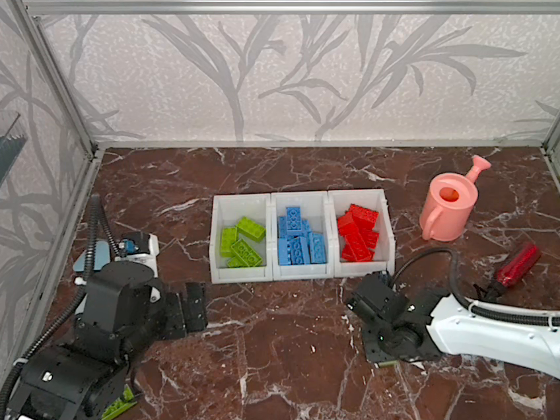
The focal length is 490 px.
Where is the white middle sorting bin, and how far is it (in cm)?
(311, 205), 106.3 cm
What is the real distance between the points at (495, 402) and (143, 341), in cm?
61.7
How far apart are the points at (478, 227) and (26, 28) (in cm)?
103.0
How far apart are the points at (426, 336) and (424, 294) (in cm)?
6.3
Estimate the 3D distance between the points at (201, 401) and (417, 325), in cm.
43.2
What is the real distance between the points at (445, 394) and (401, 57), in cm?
69.7
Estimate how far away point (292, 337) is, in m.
0.914
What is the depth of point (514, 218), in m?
1.090
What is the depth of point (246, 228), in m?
1.046
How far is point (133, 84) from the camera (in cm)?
113.3
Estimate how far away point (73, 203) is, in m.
1.179
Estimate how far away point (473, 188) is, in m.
0.992
